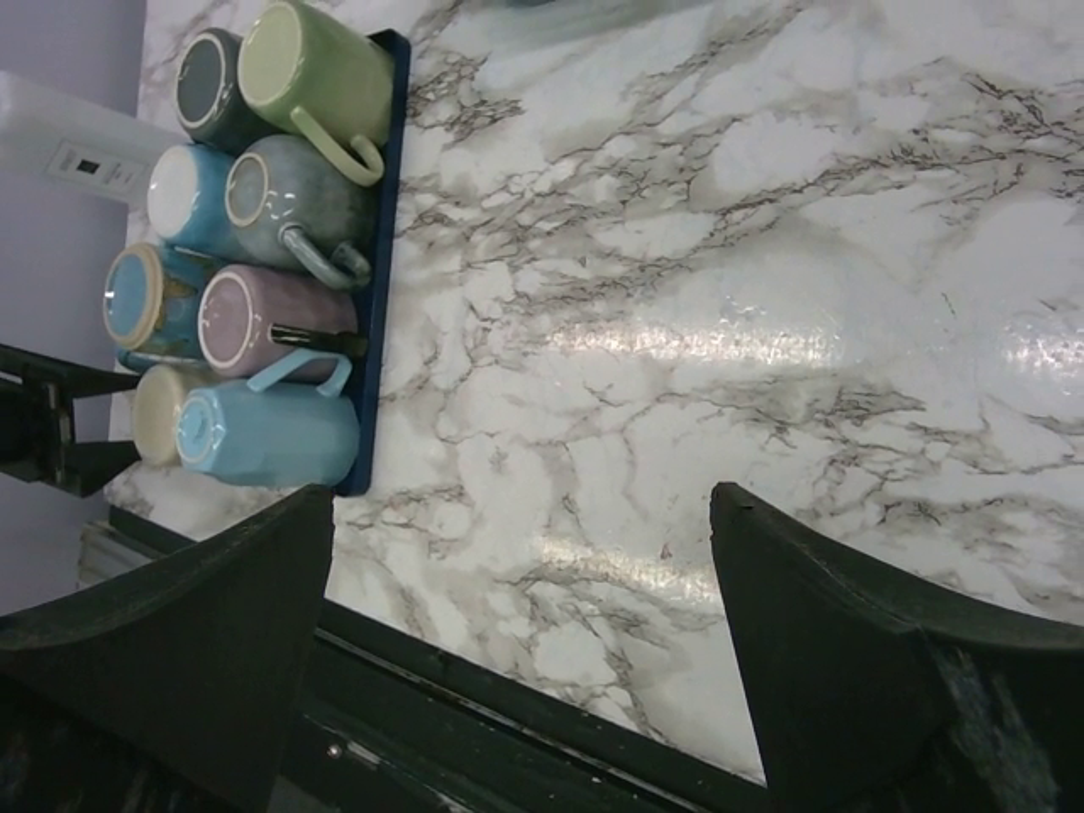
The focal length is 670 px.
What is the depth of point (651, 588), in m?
0.385
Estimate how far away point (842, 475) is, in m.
0.330
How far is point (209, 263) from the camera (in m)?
0.526
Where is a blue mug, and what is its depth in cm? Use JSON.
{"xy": [187, 193], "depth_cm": 50.8}
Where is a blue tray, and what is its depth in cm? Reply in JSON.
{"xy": [370, 300], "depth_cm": 51.1}
